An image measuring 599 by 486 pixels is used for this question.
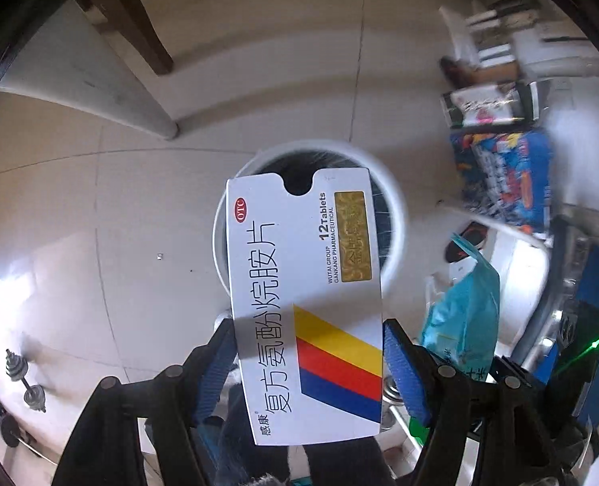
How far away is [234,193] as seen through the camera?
0.381 ft

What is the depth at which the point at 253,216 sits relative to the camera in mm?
115

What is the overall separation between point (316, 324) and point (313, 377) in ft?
0.090

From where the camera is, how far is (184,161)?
0.477m

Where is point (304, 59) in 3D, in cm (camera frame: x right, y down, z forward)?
(0.7, -45.0, 47.7)

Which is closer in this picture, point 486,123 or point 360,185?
point 360,185

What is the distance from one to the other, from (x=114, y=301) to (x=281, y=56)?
28.95 inches

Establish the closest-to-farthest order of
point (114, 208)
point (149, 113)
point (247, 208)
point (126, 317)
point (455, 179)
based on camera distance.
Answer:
point (247, 208)
point (149, 113)
point (114, 208)
point (126, 317)
point (455, 179)

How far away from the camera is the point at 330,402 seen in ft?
0.339

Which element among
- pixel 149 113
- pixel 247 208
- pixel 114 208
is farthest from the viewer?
pixel 114 208

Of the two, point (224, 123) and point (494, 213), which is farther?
point (494, 213)

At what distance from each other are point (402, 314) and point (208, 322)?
59.0 cm

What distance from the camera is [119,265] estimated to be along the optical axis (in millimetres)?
483

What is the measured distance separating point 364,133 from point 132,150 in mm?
554

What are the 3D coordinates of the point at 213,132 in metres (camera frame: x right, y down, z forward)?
(-0.189, -0.244, 0.478)

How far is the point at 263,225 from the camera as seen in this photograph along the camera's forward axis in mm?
115

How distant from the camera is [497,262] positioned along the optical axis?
2.521 ft

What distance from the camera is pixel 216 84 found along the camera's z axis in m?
0.449

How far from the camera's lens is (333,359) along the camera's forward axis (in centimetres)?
10.7

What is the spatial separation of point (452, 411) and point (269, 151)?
27.2cm

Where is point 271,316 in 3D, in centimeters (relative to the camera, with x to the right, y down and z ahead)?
(-1.3, 3.4, 11.0)

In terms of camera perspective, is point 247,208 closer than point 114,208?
Yes

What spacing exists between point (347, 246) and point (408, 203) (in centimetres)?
60.2
